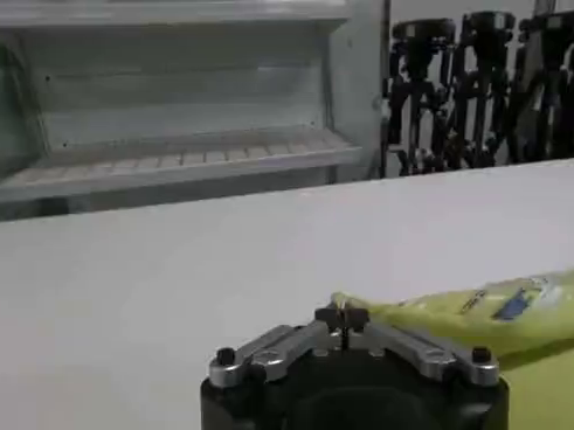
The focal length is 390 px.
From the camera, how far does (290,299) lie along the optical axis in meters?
0.322

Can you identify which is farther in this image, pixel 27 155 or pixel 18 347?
pixel 27 155

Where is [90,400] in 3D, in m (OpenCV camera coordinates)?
(-0.118, 0.112, 0.241)

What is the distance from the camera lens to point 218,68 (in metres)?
1.258

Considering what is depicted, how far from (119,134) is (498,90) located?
1279 millimetres

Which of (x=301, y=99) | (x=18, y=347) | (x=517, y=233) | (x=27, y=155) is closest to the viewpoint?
(x=18, y=347)

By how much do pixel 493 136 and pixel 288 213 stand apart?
1242 millimetres

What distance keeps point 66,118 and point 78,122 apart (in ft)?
0.116

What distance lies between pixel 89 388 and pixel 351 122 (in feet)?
3.268

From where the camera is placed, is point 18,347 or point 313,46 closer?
point 18,347

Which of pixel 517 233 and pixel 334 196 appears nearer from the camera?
pixel 517 233

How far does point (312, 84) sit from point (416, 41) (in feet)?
1.209

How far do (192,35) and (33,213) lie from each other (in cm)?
72.8

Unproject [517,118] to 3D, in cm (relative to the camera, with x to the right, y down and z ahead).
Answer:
(87.7, -36.7, 139.9)

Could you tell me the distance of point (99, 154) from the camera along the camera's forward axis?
3.758 feet

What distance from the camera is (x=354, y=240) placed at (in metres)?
0.415

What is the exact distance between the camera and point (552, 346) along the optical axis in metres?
0.245

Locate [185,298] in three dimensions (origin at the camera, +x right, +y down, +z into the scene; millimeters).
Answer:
(-86, 72, 337)

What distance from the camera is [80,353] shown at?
282mm

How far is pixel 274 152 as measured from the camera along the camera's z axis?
3.561 ft

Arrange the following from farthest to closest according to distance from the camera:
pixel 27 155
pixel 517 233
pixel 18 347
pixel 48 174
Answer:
pixel 27 155 > pixel 48 174 > pixel 517 233 > pixel 18 347

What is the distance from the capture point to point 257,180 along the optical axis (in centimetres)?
137.2

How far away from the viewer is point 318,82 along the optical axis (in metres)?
1.321
